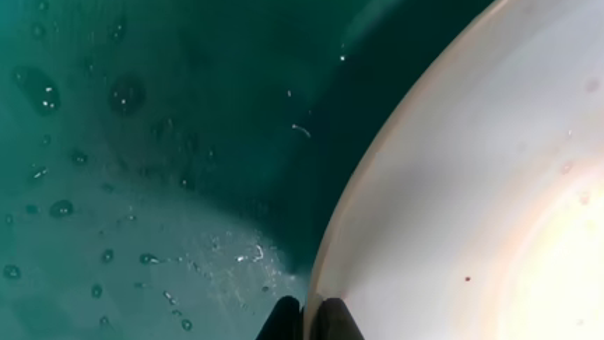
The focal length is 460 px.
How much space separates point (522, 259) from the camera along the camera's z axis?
105 mm

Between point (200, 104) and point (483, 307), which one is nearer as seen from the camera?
point (200, 104)

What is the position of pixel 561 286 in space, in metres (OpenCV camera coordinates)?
(0.063, 0.028, 0.109)

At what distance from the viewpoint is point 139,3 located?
0.081 metres

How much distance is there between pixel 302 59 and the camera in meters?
0.085

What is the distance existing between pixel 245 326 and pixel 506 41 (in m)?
0.086

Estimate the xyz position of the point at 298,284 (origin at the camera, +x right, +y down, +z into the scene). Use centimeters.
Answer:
(-0.1, 2.6, 10.6)

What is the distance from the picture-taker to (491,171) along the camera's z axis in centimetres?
9.7

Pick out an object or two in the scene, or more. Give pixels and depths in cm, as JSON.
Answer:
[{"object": "white plate", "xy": [547, 172], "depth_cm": 9.7}]

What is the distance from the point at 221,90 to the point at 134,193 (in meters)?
0.029

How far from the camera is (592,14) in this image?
0.085m

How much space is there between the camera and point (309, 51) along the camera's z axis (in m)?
0.084

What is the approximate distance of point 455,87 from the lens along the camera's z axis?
0.090m

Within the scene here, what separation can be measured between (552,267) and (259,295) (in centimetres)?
7.0

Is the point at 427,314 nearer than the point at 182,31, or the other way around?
the point at 182,31

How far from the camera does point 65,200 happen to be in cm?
9.6

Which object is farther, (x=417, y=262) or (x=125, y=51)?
(x=417, y=262)

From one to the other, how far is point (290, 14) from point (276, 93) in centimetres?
1.5
